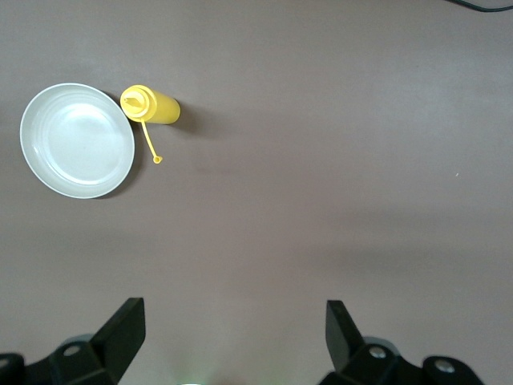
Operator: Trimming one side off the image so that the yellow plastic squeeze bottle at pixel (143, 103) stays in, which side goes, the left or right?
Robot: right
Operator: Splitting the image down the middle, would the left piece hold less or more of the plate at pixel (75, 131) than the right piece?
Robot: more
